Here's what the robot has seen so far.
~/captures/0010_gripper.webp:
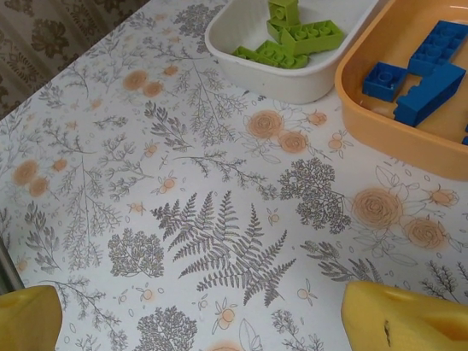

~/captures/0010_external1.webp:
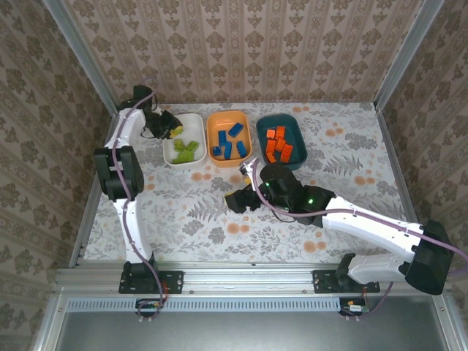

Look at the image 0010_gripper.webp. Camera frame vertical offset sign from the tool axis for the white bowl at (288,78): up
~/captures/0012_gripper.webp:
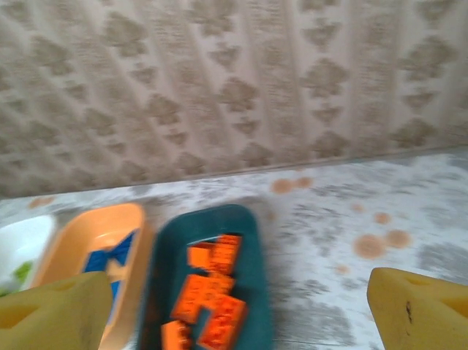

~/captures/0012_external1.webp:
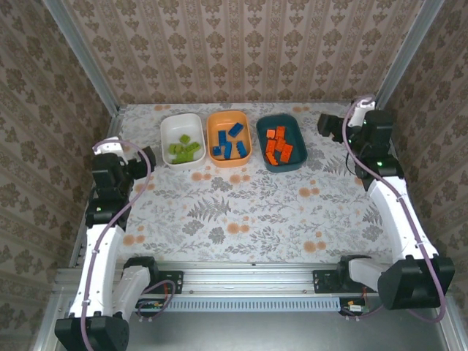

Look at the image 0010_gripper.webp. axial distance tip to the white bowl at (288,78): 0.27 m
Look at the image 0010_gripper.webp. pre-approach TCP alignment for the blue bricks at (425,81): 0.22 m right, 0.02 m up
